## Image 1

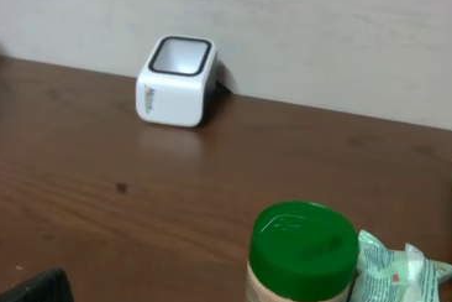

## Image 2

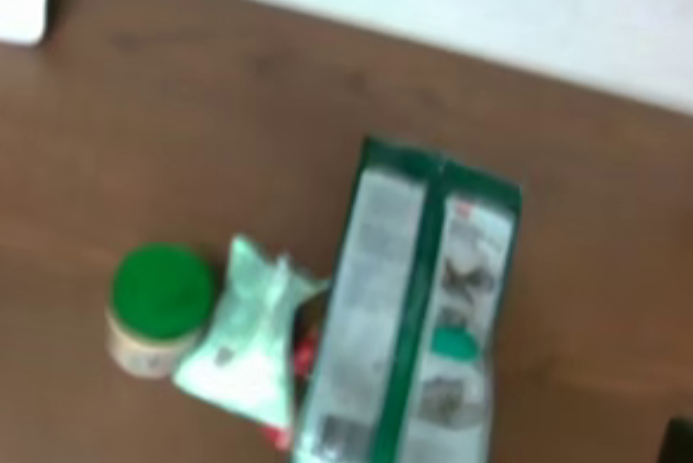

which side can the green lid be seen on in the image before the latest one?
right

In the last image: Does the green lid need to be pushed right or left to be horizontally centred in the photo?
right

